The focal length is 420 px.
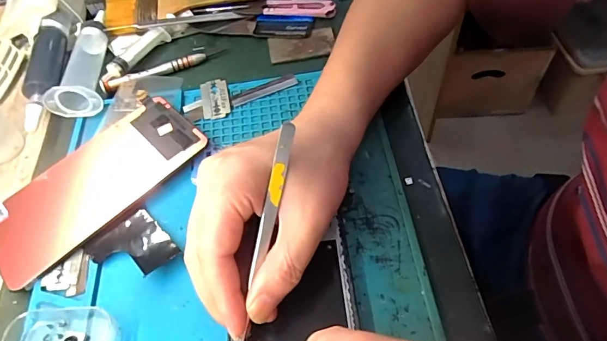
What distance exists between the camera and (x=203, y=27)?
403mm

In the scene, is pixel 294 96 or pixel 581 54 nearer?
pixel 294 96

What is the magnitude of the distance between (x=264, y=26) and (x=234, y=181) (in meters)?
0.23

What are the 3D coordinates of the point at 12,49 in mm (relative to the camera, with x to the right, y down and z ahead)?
(-270, -112, 390)

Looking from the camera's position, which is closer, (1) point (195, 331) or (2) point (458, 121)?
(1) point (195, 331)

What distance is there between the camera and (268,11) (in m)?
0.40

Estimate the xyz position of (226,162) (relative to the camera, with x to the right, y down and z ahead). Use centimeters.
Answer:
(-4.0, -0.4, 21.8)

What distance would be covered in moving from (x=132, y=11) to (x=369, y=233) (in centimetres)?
32.2

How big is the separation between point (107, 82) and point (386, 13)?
23.9cm

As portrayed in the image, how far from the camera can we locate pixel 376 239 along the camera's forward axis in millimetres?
272

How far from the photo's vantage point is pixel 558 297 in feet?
1.36

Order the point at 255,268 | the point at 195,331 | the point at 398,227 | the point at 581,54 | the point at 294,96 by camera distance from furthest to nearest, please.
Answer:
the point at 581,54, the point at 294,96, the point at 398,227, the point at 195,331, the point at 255,268

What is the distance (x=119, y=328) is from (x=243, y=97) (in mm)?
193

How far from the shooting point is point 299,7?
401 millimetres

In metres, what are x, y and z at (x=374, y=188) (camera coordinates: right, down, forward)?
(0.049, 0.012, 0.294)

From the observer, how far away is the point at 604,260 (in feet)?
1.03

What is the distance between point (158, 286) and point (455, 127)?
1.12 metres

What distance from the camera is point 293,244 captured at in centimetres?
21.9

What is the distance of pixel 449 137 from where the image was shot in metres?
1.22

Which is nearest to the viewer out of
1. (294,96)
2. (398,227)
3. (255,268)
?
(255,268)

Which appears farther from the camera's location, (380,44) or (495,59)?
(495,59)

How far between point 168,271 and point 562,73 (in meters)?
1.22

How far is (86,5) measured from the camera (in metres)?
0.42
